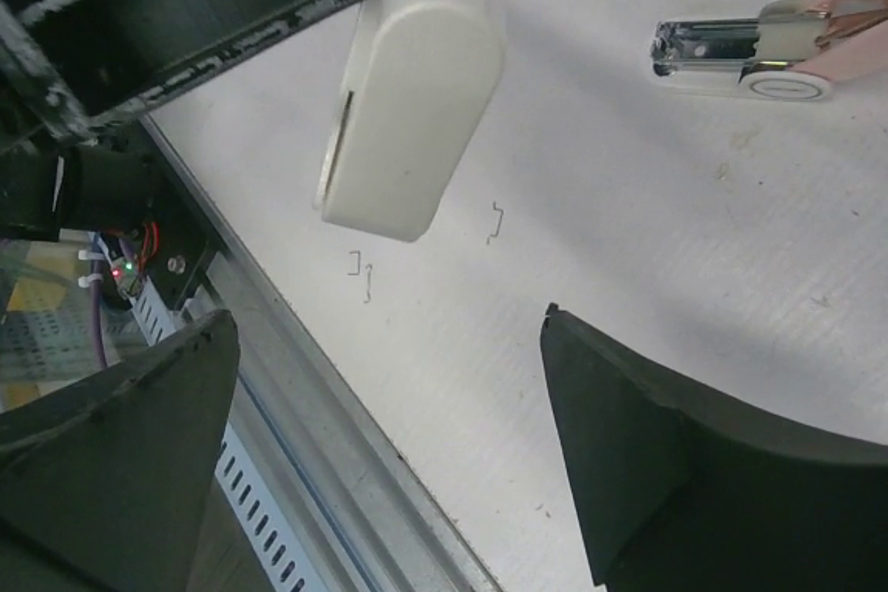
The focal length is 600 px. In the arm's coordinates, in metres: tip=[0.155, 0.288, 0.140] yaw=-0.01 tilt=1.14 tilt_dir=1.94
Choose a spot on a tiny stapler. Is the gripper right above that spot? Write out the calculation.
Tiny stapler: pixel (811, 42)
Spot straight below the gripper: (584, 325)
Error right in the image ≈ 0.085 m
Error up in the image ≈ 0.088 m
Image right, in the arm's axes = (cos(yaw), sin(yaw)) = (cos(-0.01), sin(-0.01)) = (1.000, -0.010)
Image up, in the arm's axes = (-sin(yaw), cos(yaw)) = (0.010, 1.000)
Move = error right × image right + error up × image up = 0.085 × (1.000, -0.010) + 0.088 × (0.010, 1.000) = (0.086, 0.087) m
Target = tip + move = (0.155, 0.288) + (0.086, 0.087) = (0.241, 0.375) m
Length of the move = √(0.086² + 0.087²) = 0.122 m
Lined up (within 0.02 m)? 0.122 ≥ 0.02, so no
